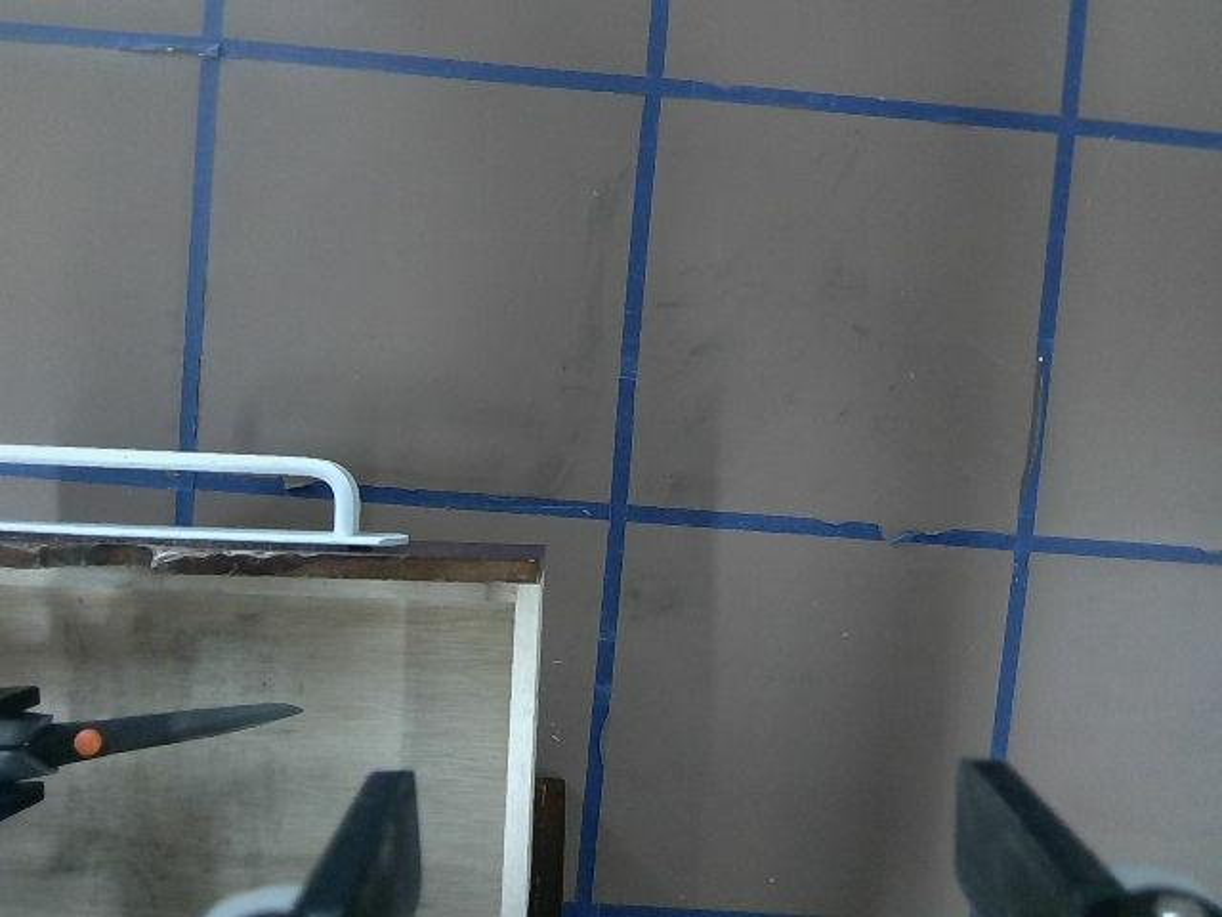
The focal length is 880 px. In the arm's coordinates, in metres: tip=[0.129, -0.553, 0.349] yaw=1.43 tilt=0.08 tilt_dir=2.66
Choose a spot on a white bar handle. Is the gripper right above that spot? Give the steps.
White bar handle: pixel (69, 457)
Going straight down, the gripper lands at: (622, 549)
Gap right in the image ≈ -0.216 m
Gap up in the image ≈ 0.060 m
Image right, in the arm's axes = (cos(yaw), sin(yaw)) = (cos(1.43), sin(1.43)) = (0.140, 0.990)
Image up, in the arm's axes = (-sin(yaw), cos(yaw)) = (-0.990, 0.140)
Move = gap right × image right + gap up × image up = -0.216 × (0.140, 0.990) + 0.060 × (-0.990, 0.140) = (-0.090, -0.205) m
Goal = tip + move = (0.129, -0.553) + (-0.090, -0.205) = (0.039, -0.758) m
Length of the move = √((-0.090)² + (-0.205)²) = 0.224 m
Lined up (within 0.02 m)? 0.224 ≥ 0.02, so no
